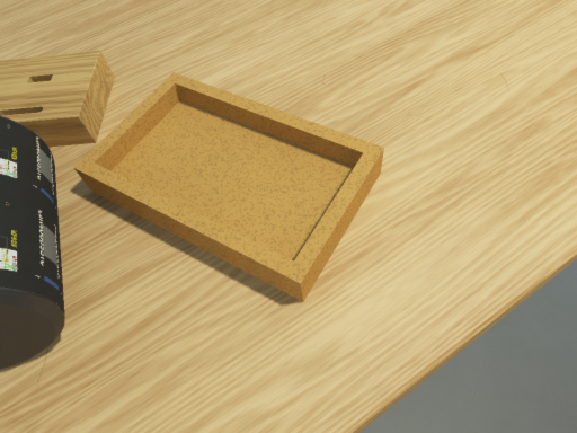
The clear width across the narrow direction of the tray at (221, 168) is 7.5 cm.
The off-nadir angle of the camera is 34°.
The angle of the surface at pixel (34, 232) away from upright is 17°.
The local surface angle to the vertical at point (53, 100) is 90°.
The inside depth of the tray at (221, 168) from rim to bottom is 1.4 cm.
